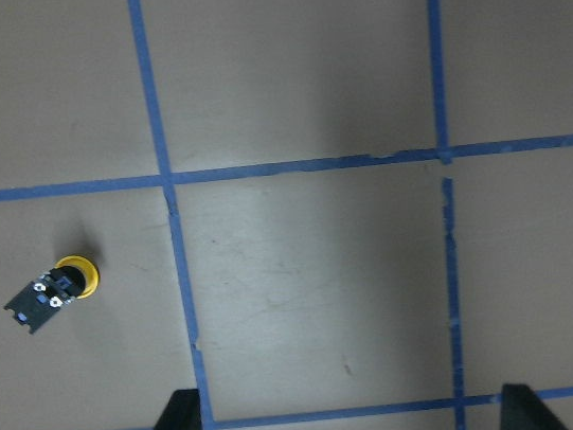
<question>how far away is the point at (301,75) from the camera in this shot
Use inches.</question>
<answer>Roughly 16 in from the viewpoint.</answer>
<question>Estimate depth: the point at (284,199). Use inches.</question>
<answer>That's 17 in.</answer>
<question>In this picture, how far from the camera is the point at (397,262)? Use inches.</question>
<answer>That's 17 in.</answer>
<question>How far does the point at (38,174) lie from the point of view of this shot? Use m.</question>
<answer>Roughly 0.43 m.</answer>
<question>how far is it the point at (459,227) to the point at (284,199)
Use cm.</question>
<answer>Approximately 16 cm.</answer>
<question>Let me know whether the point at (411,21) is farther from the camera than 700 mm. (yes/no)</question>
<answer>no</answer>
